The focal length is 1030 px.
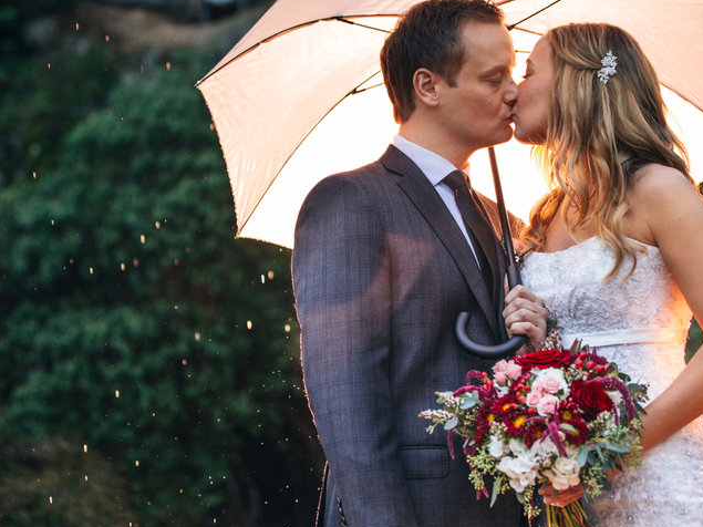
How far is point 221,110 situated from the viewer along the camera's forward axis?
342cm

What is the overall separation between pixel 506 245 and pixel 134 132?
7778 mm

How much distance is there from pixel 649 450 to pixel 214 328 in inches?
280

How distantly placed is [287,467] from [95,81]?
6154mm

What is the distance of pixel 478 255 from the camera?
282 cm

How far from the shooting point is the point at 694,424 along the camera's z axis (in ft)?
9.17

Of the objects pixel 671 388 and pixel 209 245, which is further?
pixel 209 245

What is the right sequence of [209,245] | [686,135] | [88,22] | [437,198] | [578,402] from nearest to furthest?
[578,402] → [437,198] → [686,135] → [209,245] → [88,22]

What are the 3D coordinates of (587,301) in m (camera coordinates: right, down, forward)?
(0.64, 0.10, 2.81)

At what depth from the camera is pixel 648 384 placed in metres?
2.72

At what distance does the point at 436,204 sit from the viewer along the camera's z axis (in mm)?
2743

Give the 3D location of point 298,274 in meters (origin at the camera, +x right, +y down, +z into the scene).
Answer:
(-0.14, 0.03, 2.63)

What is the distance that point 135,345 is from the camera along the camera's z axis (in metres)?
9.39

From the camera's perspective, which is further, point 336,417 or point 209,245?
point 209,245

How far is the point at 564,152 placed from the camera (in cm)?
289

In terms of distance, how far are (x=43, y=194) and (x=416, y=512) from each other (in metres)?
8.33

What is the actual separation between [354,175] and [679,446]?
111 centimetres

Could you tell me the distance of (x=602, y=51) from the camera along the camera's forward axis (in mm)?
2914

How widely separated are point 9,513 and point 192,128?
177 inches

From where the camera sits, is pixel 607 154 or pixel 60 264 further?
pixel 60 264

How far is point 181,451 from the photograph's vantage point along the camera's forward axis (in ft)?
31.0

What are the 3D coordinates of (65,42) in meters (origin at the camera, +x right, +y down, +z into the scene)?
(-4.33, -3.35, 15.52)

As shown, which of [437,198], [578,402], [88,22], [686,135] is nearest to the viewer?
[578,402]
